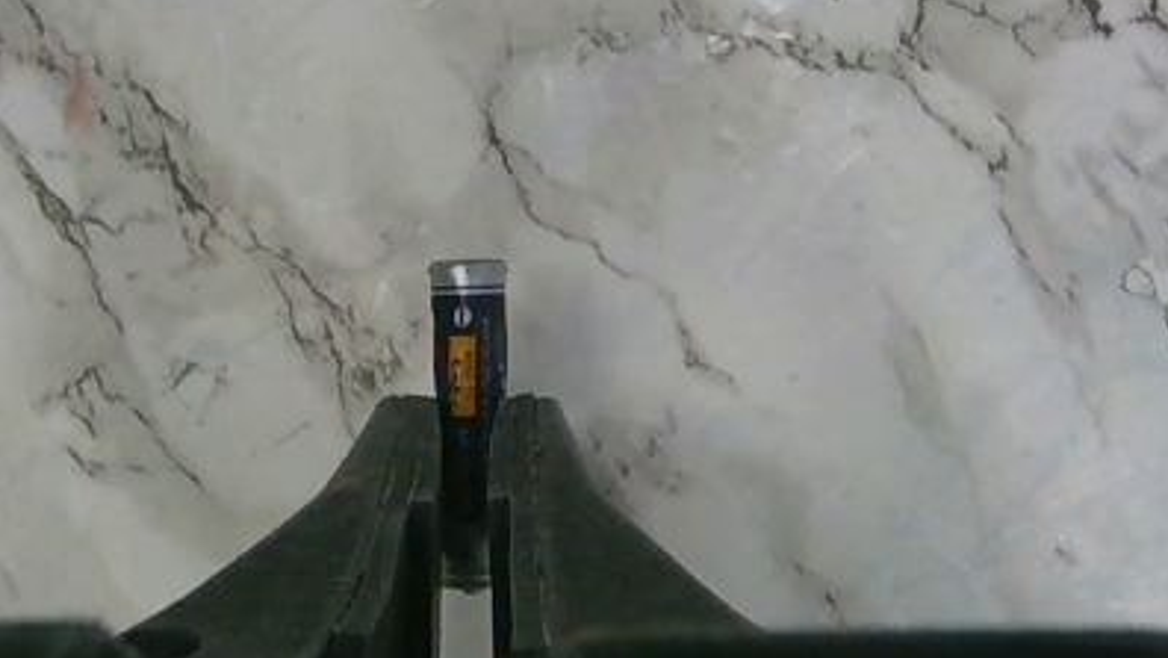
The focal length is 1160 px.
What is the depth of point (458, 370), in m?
0.144
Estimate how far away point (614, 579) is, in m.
0.086
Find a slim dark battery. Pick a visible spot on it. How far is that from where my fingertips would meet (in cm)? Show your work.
Where the fingertips would meet: pixel (476, 428), depth ≈ 14.9 cm
Slim dark battery: pixel (467, 284), depth ≈ 14.5 cm
Ahead = object depth − fingertip depth = 14.5 − 14.9 = -0.4 cm
Right of the fingertips ≈ -0.1 cm
Down from the fingertips ≈ -1.8 cm
Total distance = √(ahead² + right² + down²) = √((-0.4)² + (-0.1)² + (-1.8)²) = 1.8 cm
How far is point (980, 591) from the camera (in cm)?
15.7
